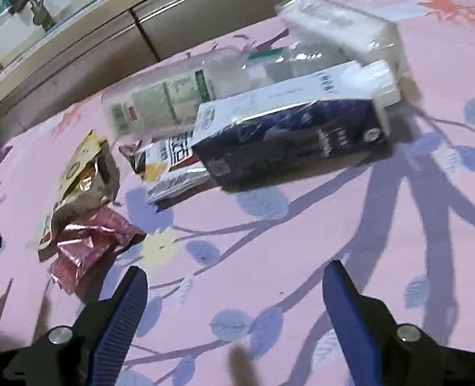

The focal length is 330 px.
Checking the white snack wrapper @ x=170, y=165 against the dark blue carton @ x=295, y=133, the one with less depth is the dark blue carton.
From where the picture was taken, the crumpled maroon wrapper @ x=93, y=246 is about 9.3 inches away.
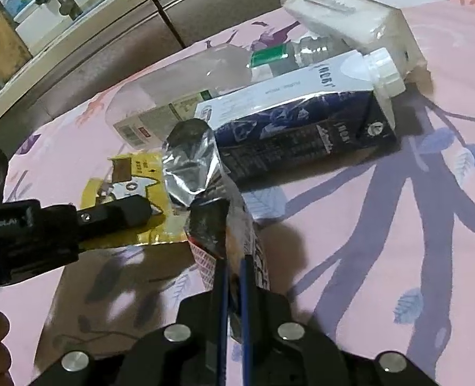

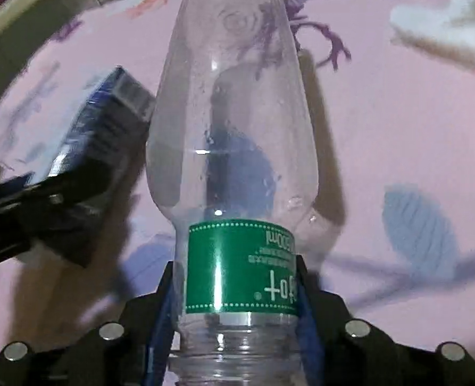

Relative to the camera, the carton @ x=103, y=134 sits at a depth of 7.1 inches.
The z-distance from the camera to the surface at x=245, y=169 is 4.2 inches.
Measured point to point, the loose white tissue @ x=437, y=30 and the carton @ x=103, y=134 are 8.6 inches apart.
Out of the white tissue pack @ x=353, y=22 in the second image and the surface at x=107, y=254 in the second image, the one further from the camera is the surface at x=107, y=254 in the second image.
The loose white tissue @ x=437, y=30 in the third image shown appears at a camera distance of 6.3 inches.
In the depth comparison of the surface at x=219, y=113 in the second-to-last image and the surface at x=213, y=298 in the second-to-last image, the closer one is the surface at x=213, y=298 in the second-to-last image.
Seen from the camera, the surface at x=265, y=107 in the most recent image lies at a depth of 4.4 inches.
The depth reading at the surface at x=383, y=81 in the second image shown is 6.2 inches.
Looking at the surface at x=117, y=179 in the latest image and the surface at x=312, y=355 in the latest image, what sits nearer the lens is the surface at x=312, y=355 in the latest image.
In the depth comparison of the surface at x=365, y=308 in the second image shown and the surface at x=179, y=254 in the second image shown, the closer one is the surface at x=365, y=308 in the second image shown.
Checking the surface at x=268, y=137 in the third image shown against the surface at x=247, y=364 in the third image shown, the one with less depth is the surface at x=247, y=364 in the third image shown.
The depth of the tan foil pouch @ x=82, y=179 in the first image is 10.9 inches.
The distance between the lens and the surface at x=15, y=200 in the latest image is 4.5 inches.
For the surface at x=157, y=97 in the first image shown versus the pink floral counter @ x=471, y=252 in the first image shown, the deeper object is the surface at x=157, y=97 in the first image shown.
